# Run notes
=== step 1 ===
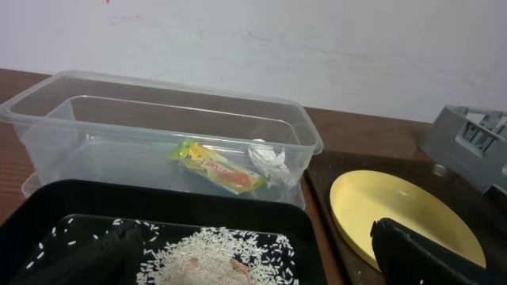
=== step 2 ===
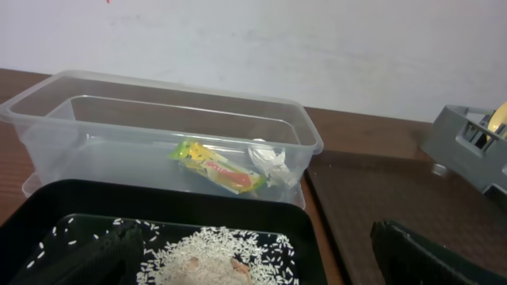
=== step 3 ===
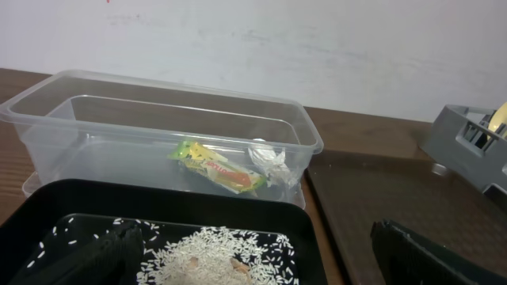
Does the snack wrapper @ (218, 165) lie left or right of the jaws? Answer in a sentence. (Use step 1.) That's left.
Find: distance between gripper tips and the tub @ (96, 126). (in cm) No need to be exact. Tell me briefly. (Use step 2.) Close to 21cm.
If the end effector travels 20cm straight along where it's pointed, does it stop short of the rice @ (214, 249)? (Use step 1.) No.
